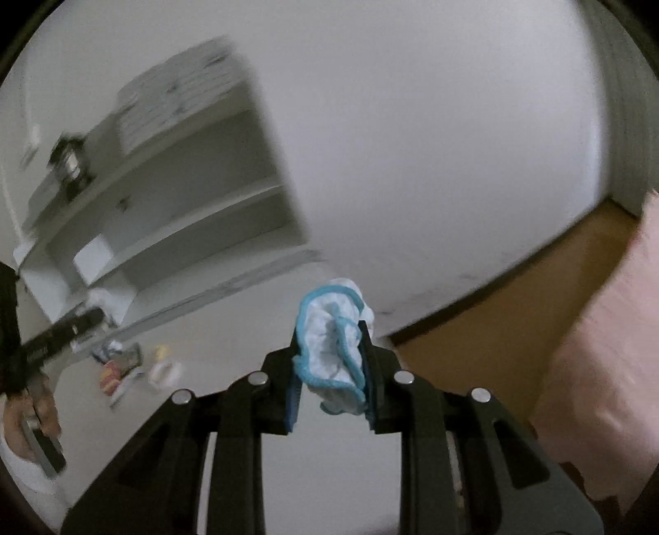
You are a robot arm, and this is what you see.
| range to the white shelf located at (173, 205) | 49 centimeters |
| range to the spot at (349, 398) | 8 centimeters |
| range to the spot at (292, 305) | 32 centimeters |
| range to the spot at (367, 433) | 16 centimeters |
